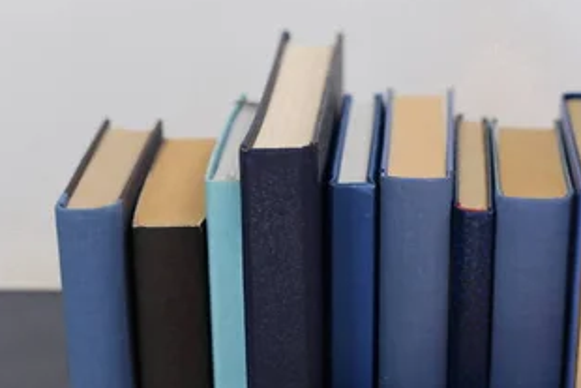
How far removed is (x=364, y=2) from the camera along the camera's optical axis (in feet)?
2.23

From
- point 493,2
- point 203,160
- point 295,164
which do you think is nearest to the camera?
point 295,164

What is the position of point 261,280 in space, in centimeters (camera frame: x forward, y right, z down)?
(44, -1, 3)

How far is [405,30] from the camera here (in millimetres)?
683

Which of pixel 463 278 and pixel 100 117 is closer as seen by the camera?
pixel 463 278

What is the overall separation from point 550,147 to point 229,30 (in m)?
0.24

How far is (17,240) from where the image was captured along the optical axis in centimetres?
74

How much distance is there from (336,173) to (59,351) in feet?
0.65

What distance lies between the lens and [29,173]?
0.73 meters

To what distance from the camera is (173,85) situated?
0.71m

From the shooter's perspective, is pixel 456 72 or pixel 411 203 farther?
pixel 456 72

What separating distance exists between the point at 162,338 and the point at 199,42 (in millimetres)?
262

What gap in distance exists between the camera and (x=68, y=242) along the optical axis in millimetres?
461

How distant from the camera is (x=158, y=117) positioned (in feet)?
2.33

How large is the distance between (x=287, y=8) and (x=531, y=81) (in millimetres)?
149

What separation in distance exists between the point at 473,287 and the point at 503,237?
25 millimetres

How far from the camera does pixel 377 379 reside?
491 millimetres

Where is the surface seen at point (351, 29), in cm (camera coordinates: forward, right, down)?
(69, 4, -10)

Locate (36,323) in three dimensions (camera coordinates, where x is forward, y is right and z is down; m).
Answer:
(0.63, -0.14, 0.07)

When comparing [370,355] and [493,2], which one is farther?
[493,2]

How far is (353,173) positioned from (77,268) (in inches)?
4.6

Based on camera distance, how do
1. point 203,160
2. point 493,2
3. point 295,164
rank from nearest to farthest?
point 295,164
point 203,160
point 493,2

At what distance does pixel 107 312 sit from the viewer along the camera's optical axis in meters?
0.47
